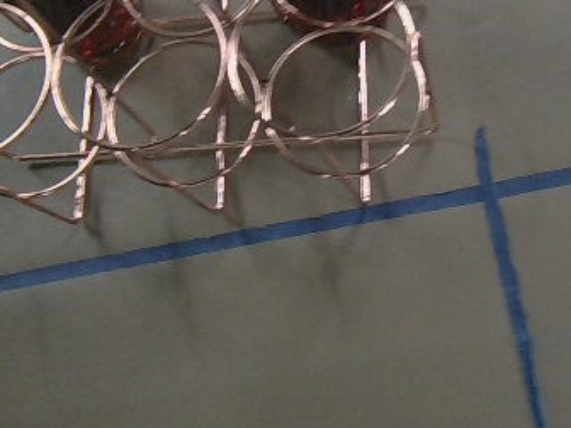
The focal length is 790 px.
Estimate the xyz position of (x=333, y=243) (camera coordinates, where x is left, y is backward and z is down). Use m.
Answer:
(-0.028, -0.452, 0.017)

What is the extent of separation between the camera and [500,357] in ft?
1.351

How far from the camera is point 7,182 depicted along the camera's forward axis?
1.697 ft

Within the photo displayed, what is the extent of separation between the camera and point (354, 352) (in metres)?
0.433

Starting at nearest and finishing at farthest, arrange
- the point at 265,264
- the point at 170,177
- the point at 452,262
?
1. the point at 452,262
2. the point at 265,264
3. the point at 170,177

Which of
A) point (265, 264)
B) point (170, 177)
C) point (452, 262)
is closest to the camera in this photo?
point (452, 262)

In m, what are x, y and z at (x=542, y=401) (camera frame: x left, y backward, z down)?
(-0.133, -0.400, 0.098)

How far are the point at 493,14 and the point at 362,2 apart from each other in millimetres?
83

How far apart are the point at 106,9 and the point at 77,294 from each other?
0.167 metres

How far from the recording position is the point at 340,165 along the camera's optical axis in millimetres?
462

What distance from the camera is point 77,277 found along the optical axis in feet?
1.599

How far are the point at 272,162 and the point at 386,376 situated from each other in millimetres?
143

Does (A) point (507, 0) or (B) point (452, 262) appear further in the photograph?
(A) point (507, 0)

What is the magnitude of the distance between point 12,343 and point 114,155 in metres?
0.125

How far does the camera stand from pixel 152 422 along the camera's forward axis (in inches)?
17.81

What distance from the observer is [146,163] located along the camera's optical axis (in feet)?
1.621

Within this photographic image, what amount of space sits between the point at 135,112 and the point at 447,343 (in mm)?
240

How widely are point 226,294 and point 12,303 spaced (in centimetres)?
13.3

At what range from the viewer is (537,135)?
437mm

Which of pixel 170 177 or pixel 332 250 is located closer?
pixel 332 250

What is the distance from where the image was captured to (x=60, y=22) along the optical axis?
18.18 inches

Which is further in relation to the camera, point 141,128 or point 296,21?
point 141,128

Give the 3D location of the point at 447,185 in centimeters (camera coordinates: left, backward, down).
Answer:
(-9.2, -44.3, -1.6)
